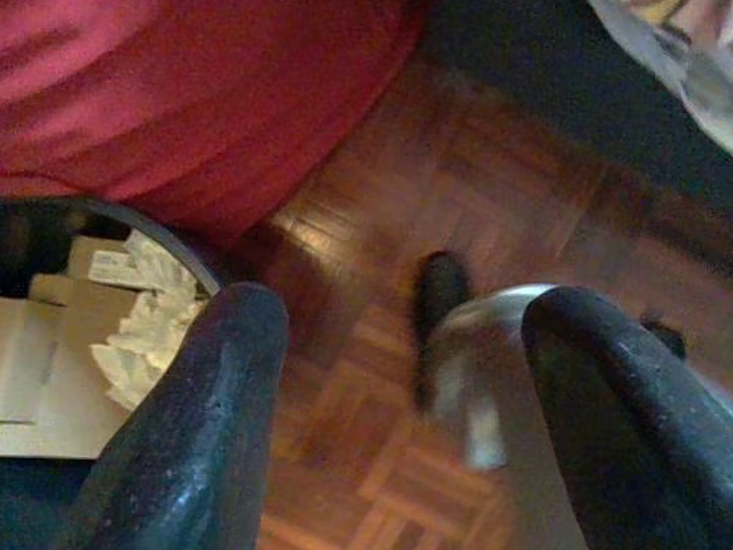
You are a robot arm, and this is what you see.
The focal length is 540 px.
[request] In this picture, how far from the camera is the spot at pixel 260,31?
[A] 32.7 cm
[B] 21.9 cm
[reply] [A]
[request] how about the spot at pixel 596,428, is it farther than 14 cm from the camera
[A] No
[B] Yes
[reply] [A]
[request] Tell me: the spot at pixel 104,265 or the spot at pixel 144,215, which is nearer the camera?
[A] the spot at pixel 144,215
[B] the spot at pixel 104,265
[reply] [A]
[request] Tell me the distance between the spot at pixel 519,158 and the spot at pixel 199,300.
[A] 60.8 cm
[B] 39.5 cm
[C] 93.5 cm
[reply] [B]
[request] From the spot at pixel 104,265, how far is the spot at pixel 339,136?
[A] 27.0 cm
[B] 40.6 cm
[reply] [A]
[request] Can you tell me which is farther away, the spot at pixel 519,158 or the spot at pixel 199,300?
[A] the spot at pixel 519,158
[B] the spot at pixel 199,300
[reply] [A]
